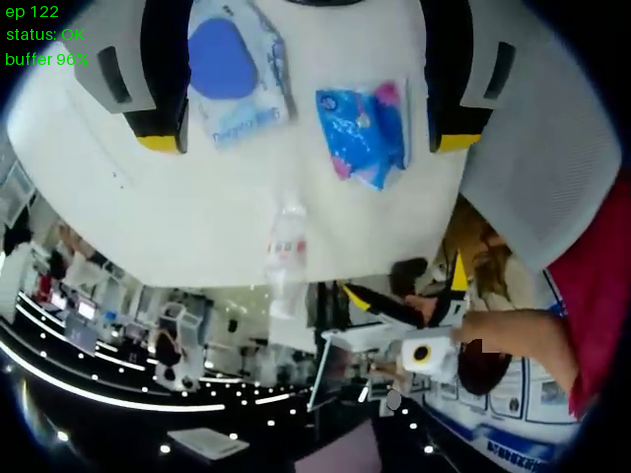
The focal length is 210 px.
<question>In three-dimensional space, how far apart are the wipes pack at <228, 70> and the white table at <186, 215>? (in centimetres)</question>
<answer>approx. 30.4 cm</answer>
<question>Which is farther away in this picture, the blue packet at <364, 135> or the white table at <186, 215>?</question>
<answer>the white table</answer>
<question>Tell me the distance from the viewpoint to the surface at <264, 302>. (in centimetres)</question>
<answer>approx. 341.5 cm</answer>
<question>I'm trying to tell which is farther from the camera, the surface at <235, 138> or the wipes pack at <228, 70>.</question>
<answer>the surface at <235, 138></answer>
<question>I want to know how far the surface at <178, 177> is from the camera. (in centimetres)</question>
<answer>approx. 28.9 cm</answer>
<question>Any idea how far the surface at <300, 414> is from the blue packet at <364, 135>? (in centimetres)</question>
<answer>approx. 580.1 cm</answer>
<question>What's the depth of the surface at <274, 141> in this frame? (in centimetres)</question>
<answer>approx. 24.5 cm</answer>
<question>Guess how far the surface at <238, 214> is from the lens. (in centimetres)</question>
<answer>approx. 36.6 cm</answer>
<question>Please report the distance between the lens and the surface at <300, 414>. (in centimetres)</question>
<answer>approx. 389.1 cm</answer>
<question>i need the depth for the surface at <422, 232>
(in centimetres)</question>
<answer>approx. 38.7 cm</answer>
